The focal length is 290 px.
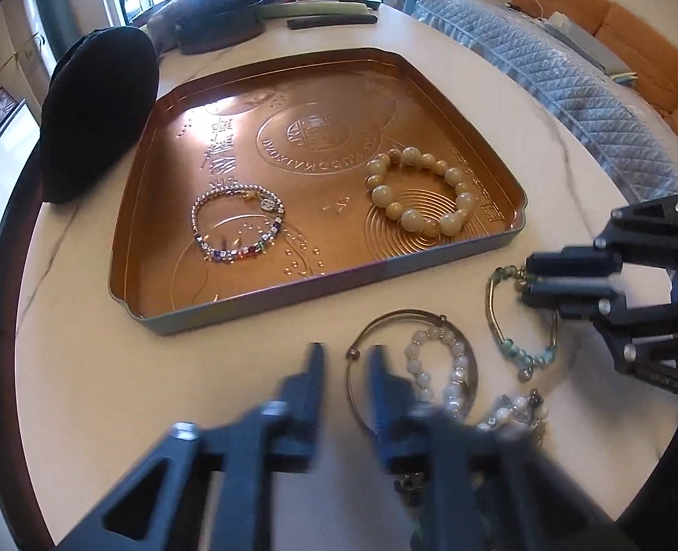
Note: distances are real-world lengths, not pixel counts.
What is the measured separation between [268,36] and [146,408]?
47.1 centimetres

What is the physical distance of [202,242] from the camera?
152 mm

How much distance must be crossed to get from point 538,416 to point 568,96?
38.32 inches

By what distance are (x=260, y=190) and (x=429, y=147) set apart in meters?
0.12

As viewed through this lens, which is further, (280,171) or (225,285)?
(280,171)

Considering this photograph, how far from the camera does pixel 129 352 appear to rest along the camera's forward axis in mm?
127

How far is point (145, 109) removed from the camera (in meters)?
0.19

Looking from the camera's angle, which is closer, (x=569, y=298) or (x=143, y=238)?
(x=569, y=298)

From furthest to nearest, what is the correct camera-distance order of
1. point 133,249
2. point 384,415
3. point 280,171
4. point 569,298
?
point 280,171 → point 133,249 → point 569,298 → point 384,415

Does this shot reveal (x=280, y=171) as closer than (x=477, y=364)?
No

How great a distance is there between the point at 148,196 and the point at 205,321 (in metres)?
0.11

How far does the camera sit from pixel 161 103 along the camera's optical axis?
0.693 ft

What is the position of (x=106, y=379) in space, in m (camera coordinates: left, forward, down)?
(0.131, 0.118, 0.058)

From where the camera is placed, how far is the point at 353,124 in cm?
20.6

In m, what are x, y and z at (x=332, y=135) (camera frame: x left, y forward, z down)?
(0.005, 0.198, -0.102)

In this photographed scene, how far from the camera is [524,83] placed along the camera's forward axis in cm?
70.4

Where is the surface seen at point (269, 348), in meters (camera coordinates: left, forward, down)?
(0.033, 0.132, 0.034)

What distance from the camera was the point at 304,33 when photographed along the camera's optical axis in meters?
0.32

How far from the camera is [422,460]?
2.62 inches

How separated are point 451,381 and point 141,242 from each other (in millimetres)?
193

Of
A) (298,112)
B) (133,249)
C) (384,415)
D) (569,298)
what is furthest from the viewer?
(298,112)

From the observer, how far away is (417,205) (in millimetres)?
170

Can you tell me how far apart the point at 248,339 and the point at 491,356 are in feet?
0.40
